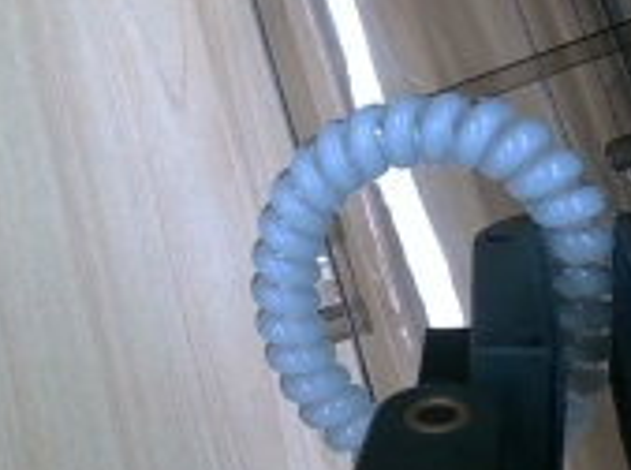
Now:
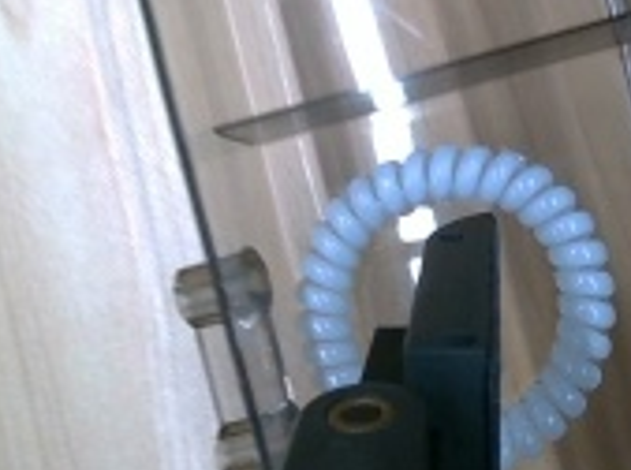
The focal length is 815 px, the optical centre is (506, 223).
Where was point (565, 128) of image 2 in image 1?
hidden
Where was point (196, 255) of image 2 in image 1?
hidden
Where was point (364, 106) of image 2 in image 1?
hidden
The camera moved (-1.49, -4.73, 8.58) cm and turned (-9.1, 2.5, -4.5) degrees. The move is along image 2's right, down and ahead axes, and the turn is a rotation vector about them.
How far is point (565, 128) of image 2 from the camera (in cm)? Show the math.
Match in image 1: hidden, so can't triangulate
Depth: about 16.6 cm
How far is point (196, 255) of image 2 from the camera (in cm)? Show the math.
Match in image 1: hidden, so can't triangulate
Depth: about 16.0 cm
